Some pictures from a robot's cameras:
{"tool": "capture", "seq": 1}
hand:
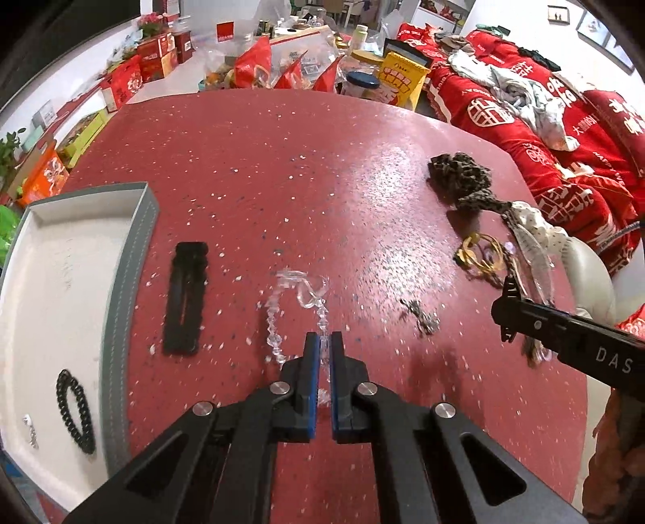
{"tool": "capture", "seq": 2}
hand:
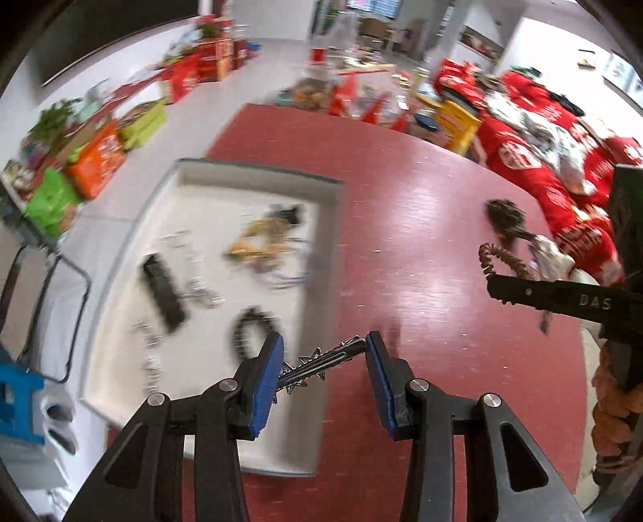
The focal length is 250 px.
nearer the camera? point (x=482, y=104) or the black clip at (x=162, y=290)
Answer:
the black clip at (x=162, y=290)
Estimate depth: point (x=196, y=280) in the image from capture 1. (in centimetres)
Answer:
around 15.9 cm
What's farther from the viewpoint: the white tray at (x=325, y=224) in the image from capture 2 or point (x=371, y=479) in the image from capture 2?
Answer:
the white tray at (x=325, y=224) in the image from capture 2
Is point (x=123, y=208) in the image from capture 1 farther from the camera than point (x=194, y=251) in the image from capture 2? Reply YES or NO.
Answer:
NO
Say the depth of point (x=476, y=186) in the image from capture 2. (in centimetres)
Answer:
around 40.1 cm
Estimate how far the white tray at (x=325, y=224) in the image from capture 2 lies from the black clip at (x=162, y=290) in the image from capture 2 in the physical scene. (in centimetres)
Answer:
around 18.6 cm
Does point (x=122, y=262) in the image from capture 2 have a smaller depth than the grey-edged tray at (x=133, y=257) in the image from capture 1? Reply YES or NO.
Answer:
NO
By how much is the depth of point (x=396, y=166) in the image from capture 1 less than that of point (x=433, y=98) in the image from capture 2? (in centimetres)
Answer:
42.9 cm
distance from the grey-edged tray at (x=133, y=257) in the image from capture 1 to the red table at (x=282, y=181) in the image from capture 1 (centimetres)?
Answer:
around 14.5 cm
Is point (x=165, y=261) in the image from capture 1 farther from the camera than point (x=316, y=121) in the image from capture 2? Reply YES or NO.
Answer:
NO
